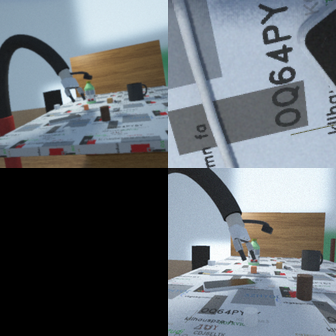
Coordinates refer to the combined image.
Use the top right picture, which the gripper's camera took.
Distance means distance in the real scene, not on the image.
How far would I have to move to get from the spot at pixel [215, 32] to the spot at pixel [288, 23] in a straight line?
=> 4 centimetres
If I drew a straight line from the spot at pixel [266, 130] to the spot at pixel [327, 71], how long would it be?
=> 5 centimetres
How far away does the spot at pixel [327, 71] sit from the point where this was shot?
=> 18 centimetres
